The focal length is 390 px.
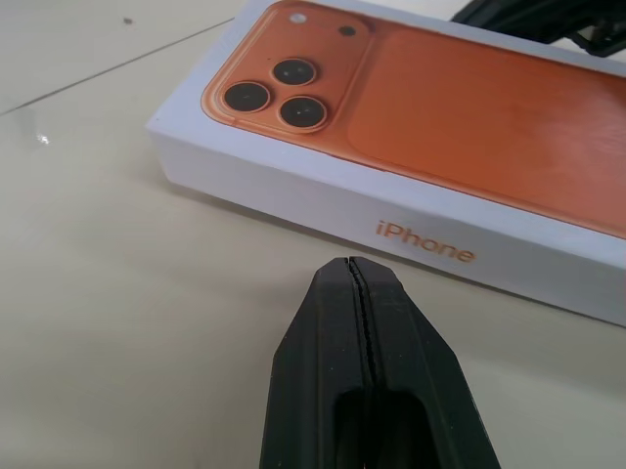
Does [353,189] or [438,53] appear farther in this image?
[438,53]

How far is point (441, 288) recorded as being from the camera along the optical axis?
0.377ft

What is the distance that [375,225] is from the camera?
105 mm

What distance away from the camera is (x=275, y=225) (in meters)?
0.130

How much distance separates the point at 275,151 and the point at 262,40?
52mm

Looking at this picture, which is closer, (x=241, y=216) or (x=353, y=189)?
(x=353, y=189)

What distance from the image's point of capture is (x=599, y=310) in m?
0.106

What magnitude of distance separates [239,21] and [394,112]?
0.068 meters

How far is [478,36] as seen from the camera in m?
0.143

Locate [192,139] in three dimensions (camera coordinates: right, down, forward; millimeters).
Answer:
(-34, -27, 109)

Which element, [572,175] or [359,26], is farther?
[359,26]

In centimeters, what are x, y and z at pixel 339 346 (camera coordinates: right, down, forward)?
(0.4, 1.7, 6.1)

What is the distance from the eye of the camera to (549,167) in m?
0.107

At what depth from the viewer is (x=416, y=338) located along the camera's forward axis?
0.064 m

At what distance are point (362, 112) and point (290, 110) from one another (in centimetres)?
2.1

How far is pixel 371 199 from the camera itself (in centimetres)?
9.9

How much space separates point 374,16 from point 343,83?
0.142ft

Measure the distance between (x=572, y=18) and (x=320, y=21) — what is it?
111 mm

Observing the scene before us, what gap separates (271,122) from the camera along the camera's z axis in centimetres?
11.1

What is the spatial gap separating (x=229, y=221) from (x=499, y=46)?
11.6cm

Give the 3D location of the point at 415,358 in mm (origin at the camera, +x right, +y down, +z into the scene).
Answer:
(16, 19, 61)
